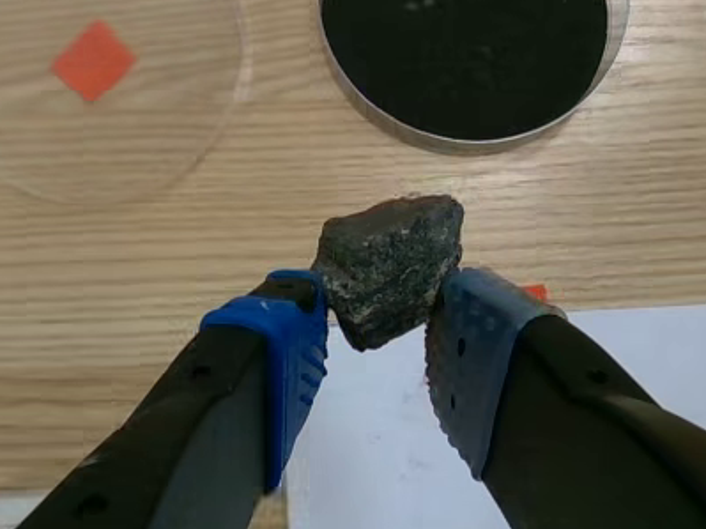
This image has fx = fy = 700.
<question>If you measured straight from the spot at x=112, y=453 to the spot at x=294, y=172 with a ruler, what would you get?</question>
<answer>13.1cm.</answer>
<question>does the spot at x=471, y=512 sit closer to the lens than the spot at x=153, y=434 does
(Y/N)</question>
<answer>N.</answer>
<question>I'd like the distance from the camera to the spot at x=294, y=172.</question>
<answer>20.3cm.</answer>
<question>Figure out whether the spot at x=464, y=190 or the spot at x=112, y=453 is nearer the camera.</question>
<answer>The spot at x=112, y=453.</answer>
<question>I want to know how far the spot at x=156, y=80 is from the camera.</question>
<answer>20.7cm.</answer>
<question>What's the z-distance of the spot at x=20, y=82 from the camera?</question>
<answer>20.5cm.</answer>
